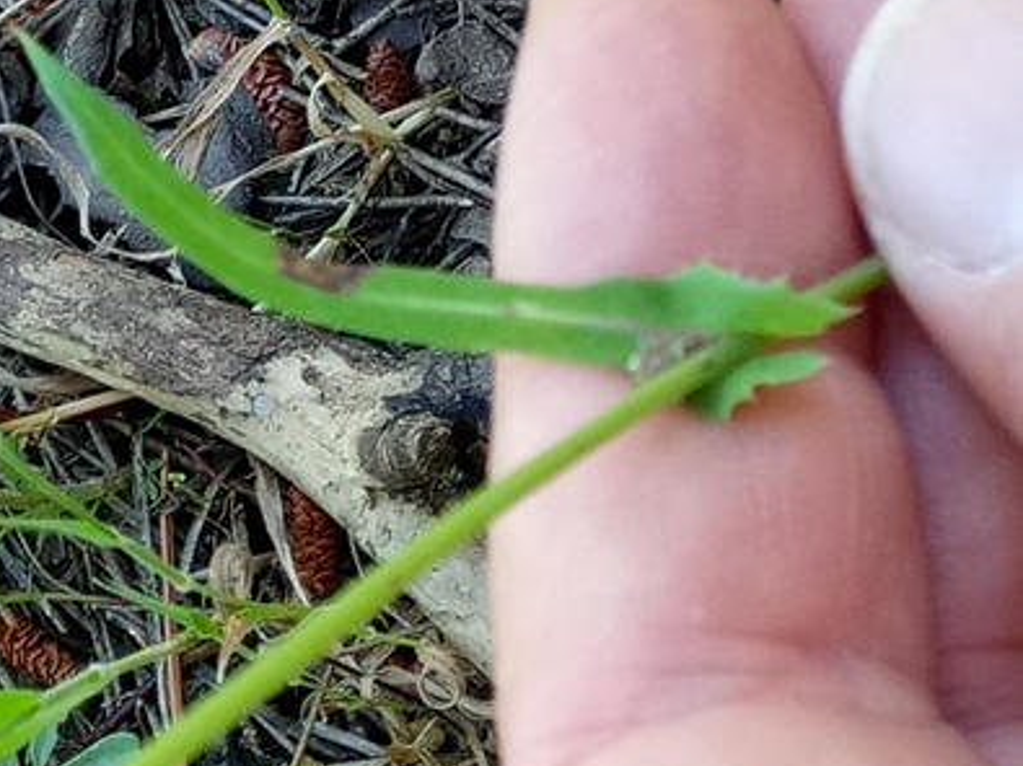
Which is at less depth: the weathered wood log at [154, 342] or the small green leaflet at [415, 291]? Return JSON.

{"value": "small green leaflet"}

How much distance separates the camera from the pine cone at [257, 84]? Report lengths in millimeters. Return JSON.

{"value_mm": 249}

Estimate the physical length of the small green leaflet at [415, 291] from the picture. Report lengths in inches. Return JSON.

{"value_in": 2.1}

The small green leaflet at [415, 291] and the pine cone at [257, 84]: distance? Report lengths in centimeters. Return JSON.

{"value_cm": 9.2}

